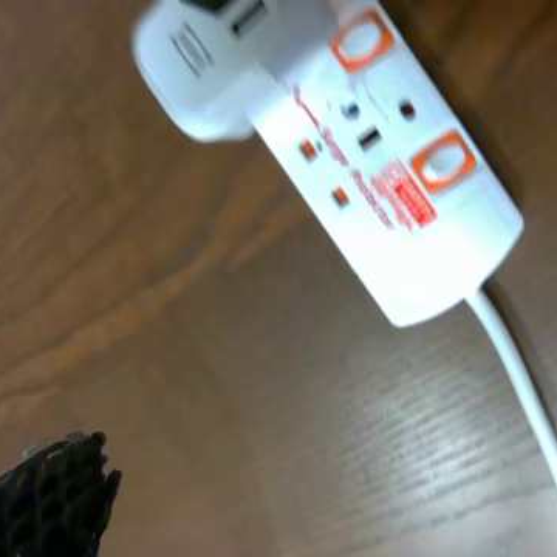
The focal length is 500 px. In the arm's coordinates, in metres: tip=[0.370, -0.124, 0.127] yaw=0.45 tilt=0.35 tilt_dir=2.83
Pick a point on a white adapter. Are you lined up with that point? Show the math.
White adapter: at (296, 68)
Spot straight below the gripper: (407, 311)
Gap right in the image ≈ -0.037 m
Gap up in the image ≈ 0.089 m
Image right, in the arm's axes = (cos(yaw), sin(yaw)) = (cos(0.45), sin(0.45)) = (0.900, 0.435)
Image up, in the arm's axes = (-sin(yaw), cos(yaw)) = (-0.435, 0.900)
Move = gap right · image right + gap up · image up = -0.037 · (0.900, 0.435) + 0.089 · (-0.435, 0.900) = (-0.072, 0.064) m
Goal = tip + move = (0.370, -0.124) + (-0.072, 0.064) = (0.298, -0.060) m
Distance to move = √((-0.072)² + 0.064²) = 0.096 m
Lined up (within 0.02 m)? 0.096 ≥ 0.02, so no
